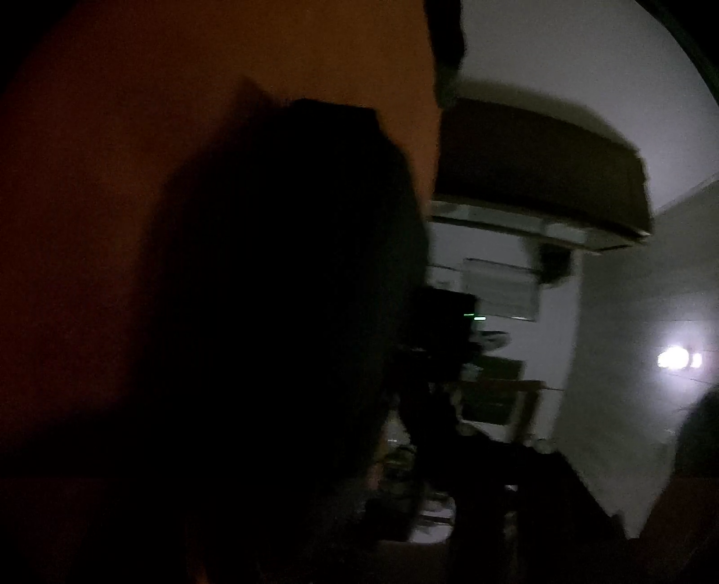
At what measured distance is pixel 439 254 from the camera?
314.1 cm

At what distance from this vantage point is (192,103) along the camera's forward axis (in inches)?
3.01

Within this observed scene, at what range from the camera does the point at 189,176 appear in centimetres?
9.1

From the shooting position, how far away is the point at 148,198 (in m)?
0.075

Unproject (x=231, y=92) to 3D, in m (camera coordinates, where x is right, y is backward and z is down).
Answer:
(-0.060, -0.093, -0.101)

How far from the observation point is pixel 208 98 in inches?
3.27

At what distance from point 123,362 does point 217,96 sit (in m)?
0.120

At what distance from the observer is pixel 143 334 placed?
0.085m

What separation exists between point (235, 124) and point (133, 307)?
0.096m

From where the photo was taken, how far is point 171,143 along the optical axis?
76 millimetres

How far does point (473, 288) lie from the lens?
9.928 feet

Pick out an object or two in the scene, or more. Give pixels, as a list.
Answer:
- orange cloth [179,134]
- ceiling [584,67]
- bright lamp [678,359]
- dark overhead ledge [539,166]

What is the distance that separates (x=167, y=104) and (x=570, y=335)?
3.831 m

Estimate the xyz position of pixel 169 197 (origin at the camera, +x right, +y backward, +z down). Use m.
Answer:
(-0.074, -0.085, -0.041)
